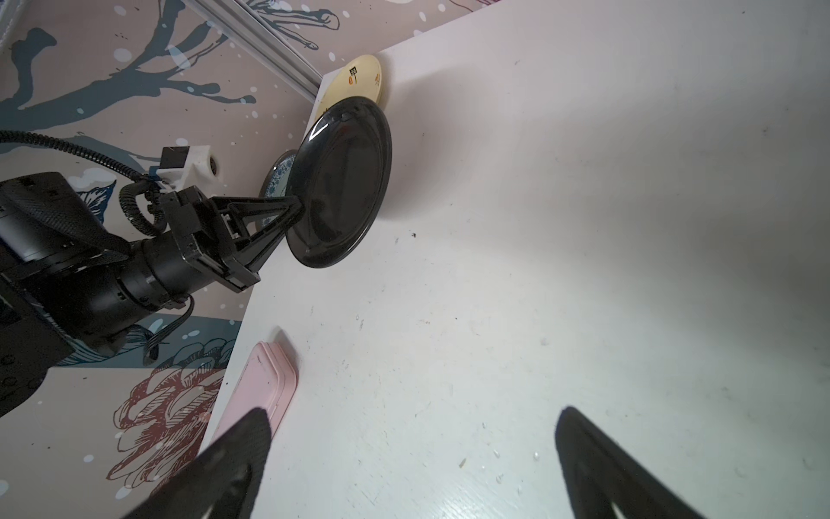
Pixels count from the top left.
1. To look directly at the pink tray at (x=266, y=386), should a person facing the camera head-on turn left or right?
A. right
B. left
A.
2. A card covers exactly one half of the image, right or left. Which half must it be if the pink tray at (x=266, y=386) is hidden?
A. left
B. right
A.
